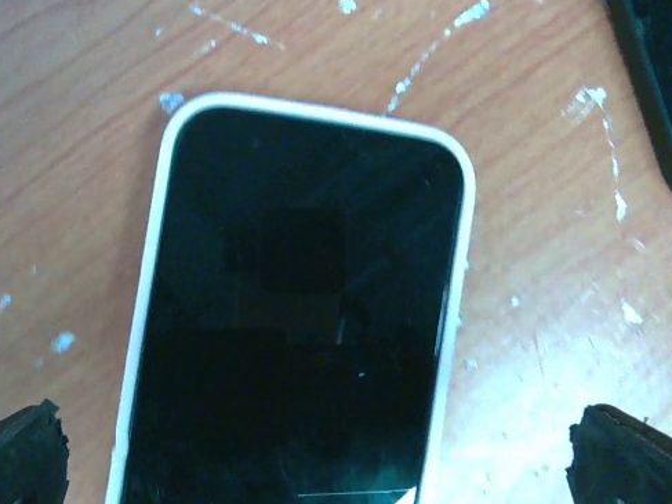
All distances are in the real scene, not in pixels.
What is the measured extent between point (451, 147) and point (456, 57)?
0.028 m

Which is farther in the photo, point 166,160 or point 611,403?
point 611,403

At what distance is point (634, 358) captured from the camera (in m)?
0.144

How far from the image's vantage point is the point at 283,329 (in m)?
0.128

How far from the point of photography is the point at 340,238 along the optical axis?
12.8cm

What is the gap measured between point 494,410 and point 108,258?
107 mm

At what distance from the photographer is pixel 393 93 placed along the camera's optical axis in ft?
0.458

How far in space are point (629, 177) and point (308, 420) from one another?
104 millimetres

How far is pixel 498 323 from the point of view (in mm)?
142

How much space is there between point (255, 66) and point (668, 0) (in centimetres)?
10.5

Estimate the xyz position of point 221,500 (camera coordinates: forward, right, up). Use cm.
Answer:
(12.7, -2.7, -5.9)

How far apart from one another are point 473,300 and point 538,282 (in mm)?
18

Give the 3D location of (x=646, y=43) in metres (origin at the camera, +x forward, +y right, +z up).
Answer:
(0.138, 0.078, 0.053)

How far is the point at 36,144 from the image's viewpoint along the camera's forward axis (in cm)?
13.4

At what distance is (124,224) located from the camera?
0.445 feet

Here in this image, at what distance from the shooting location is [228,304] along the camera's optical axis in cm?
12.7

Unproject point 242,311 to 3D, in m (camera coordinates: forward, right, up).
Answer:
(0.127, -0.022, -0.014)

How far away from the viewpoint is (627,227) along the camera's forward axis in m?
0.144

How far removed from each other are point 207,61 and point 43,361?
88 millimetres
